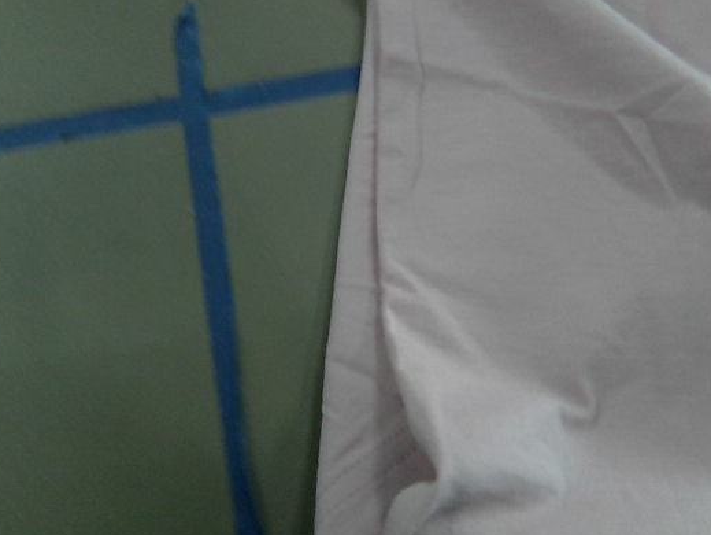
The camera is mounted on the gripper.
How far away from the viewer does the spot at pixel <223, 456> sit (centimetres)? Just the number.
20.3
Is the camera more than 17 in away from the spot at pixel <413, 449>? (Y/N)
N.
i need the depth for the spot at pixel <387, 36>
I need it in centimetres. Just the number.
23.2
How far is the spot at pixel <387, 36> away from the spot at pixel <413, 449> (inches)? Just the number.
5.7
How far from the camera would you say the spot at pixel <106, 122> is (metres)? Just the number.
0.227
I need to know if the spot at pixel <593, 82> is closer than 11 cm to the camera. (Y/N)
N.
